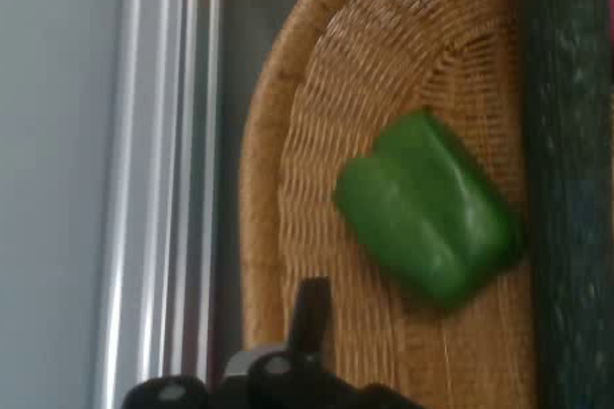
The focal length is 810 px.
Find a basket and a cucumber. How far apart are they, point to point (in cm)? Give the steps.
Basket: at (330, 105), depth ~ 42.6 cm
Cucumber: at (566, 105), depth ~ 32.4 cm
Offset across the image ~ 9.8 cm
Depth offset = 42.6 - 32.4 = 10.2 cm
Total distance = sqrt(offset across the image**2 + depth offset**2) = sqrt(9.8**2 + 10.2**2) = 14.1 cm
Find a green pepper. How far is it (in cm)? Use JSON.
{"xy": [428, 205], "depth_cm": 35.5}
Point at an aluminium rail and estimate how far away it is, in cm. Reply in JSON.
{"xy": [162, 105], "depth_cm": 61.6}
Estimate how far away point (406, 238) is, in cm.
35.4
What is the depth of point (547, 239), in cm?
33.3
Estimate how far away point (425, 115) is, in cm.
36.7
